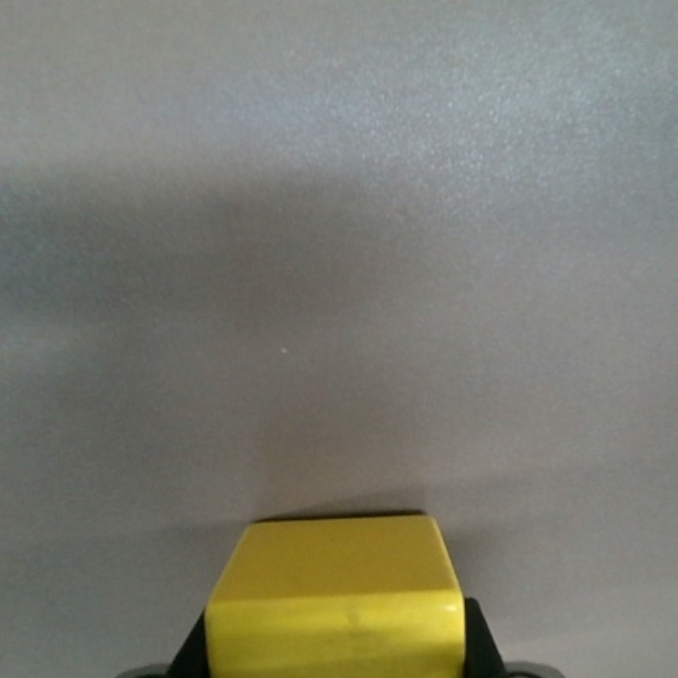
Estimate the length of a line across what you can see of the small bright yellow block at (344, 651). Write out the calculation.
Actual span ≈ 4.8 cm
Opposite edges: (209, 651), (463, 651)
Apparent span = 463 - 209 = 254 px
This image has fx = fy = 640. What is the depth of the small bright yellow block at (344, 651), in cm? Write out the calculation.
Distance from the camera = focal length · actual span / apparent span = 640 · 4.8 / 254 = 12.1 cm
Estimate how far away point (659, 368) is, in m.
0.165
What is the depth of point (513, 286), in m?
0.156
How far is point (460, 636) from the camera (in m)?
0.121
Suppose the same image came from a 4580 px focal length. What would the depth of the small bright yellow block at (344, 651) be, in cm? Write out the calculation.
Distance from the camera = focal length · actual span / apparent span = 4580 · 4.8 / 254 = 86.6 cm
